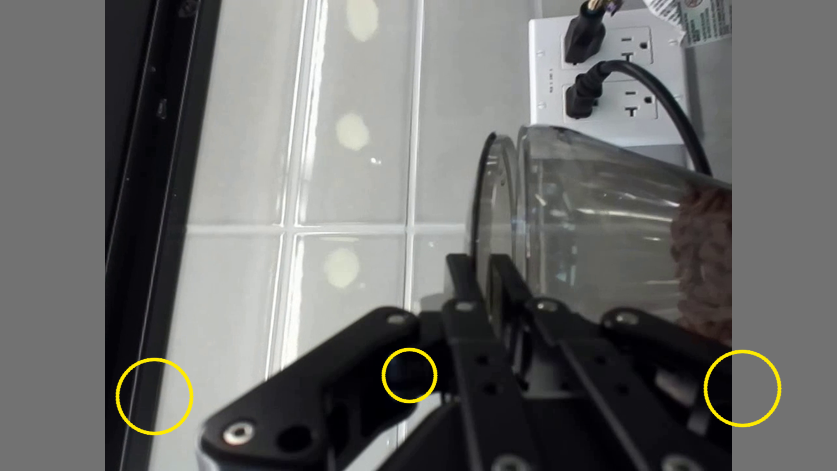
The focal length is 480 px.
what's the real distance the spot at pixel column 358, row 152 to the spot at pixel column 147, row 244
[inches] 7.5
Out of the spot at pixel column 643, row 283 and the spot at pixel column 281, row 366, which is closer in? spot at pixel column 643, row 283
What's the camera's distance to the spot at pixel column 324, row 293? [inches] 15.2
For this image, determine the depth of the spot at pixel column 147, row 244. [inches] 15.1
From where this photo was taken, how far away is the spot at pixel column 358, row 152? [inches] 16.2
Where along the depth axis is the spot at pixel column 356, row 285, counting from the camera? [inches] 15.1
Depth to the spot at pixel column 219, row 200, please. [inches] 16.3
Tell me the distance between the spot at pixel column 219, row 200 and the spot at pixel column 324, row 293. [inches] 5.1
